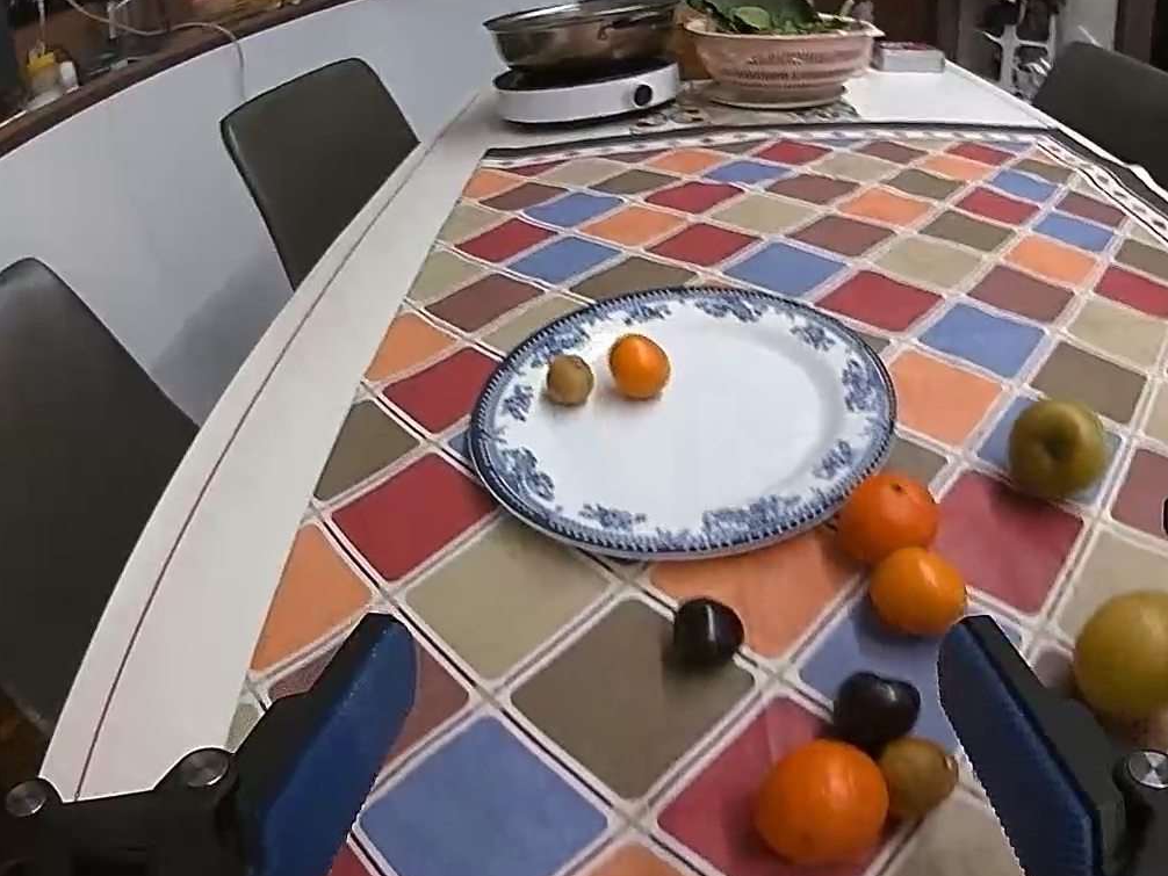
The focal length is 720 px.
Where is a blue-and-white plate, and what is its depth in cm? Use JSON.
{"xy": [835, 453], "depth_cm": 32.9}
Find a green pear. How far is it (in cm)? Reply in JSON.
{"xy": [1055, 446], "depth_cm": 28.4}
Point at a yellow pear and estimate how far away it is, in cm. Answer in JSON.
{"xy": [1137, 657], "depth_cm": 19.4}
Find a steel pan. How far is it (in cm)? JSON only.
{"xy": [574, 40], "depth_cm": 76.7}
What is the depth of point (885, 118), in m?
0.80
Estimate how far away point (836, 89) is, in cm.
82.6
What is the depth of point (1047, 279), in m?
0.47
